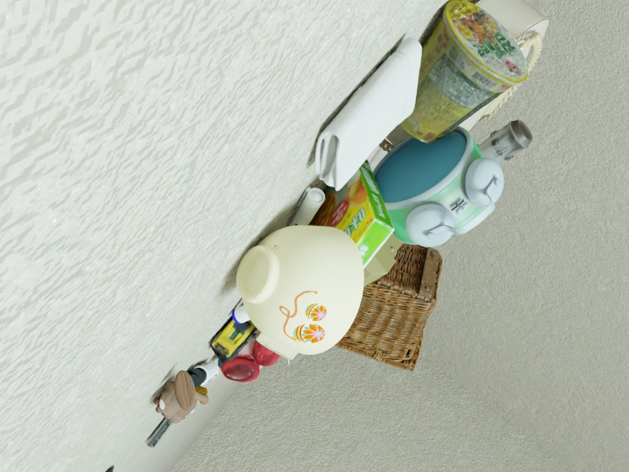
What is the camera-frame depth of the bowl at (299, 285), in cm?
57.0
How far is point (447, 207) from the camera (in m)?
0.85
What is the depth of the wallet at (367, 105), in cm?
52.0
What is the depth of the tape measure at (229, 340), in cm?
81.0
